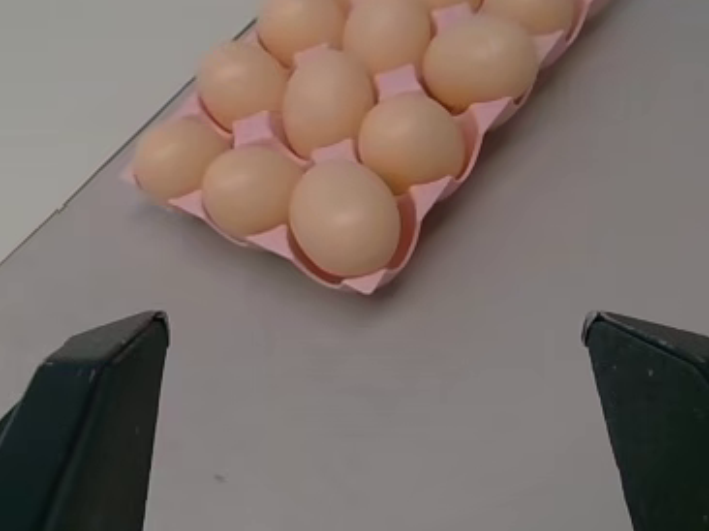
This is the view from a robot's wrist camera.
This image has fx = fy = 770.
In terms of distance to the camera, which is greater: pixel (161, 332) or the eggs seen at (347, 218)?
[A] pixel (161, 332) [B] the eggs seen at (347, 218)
B
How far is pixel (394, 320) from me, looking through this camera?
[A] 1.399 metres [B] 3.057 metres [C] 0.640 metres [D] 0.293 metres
D
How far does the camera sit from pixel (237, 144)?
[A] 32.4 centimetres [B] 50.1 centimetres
A
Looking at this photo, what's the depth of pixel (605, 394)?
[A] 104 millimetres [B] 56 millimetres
A
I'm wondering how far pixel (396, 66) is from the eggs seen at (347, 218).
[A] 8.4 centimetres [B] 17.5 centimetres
A
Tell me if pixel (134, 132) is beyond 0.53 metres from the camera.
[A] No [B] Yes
A
